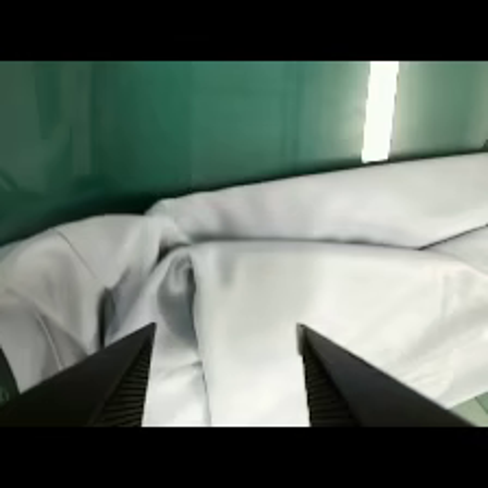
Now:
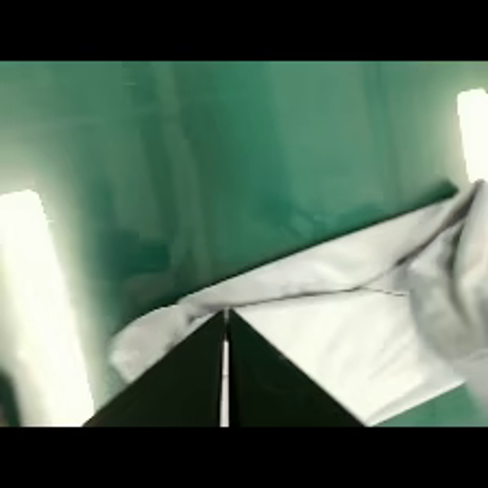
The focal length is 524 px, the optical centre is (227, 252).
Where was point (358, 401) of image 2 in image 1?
[412, 369]
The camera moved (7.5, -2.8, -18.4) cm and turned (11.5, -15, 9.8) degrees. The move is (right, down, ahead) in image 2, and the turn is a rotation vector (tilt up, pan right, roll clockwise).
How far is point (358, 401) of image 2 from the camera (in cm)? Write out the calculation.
In image 1: (412, 369)
Lens distortion: small
Corrected for the turn = (412, 369) rotated by (-11.5, 15, -9.8) degrees = (640, 459)
Shift in x = 640 − 358 = 282 px
Pixels from centre = 640 − 227 = 413 px
Depth = (focal length × move right − pixels from centre × move ahead) / shift = (524 × 7.5 − 413 × (-18.4)) / 282 = (3930 − (-7599.2)) / 282 = 11529.2 / 282 = 40.9 cm
